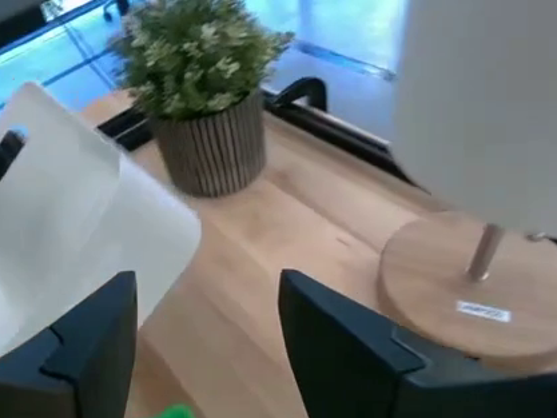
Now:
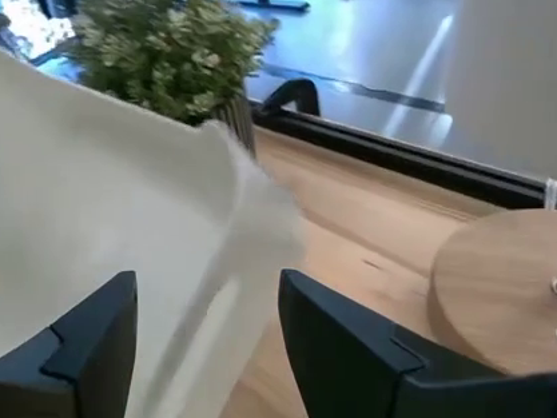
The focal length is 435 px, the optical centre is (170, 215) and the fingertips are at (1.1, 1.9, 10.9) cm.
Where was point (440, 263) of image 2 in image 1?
[390, 245]
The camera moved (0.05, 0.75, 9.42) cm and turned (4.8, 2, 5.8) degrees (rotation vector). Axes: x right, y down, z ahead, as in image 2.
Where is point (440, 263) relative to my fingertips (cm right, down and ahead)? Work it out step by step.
Same point in image 1: (390, 245)
Lens distortion: small
Without the rotation = (390, 245) rotated by (-4.8, -2, -5.8) degrees = (376, 260)
Parallax in x = 376 - 440 = -64 px
Pixels from centre = 376 - 170 = 206 px
Depth = (focal length * move right - pixels from centre * move ahead) / parallax = (435 * 0.05 - 206 * 9.42) / (-64) = (21.75 - 1940.52) / (-64) = -1918.77 / (-64) = 30.0 cm
Right of the camera ≈ 18.8 cm
Down from the camera ≈ 3.4 cm
Offset = (right, down, depth) - fingertips = (18.8, 3.4, 30.0) - (1.1, 1.9, 10.9) = (17.7, 1.5, 19.1) cm
Would closing now pinch that exact spot? no
